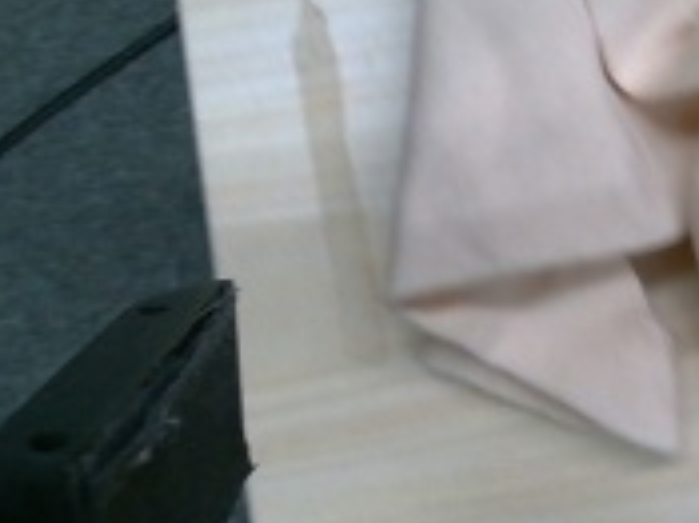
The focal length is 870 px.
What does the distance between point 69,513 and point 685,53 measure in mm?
157

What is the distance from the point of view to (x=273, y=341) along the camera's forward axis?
205 millimetres

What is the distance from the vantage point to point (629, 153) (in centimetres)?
17.5

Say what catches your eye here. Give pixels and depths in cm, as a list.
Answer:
- beige cloth [669,153]: 17.9 cm

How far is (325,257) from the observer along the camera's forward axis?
0.674ft

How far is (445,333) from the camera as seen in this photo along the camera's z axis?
17.9 cm

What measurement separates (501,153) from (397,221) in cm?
2.5

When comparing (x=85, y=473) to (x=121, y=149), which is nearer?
(x=85, y=473)

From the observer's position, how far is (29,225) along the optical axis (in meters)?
0.907

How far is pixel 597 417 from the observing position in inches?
6.97

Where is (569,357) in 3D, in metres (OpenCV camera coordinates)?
(0.047, 0.021, 0.181)

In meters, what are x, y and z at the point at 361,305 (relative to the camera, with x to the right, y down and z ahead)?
(0.003, 0.010, 0.203)

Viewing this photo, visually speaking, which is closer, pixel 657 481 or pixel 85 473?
pixel 85 473

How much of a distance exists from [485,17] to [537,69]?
0.016m

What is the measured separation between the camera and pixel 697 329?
0.188 meters

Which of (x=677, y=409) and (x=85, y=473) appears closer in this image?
(x=85, y=473)

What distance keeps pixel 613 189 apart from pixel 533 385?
0.044 meters

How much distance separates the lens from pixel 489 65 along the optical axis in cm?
18.1
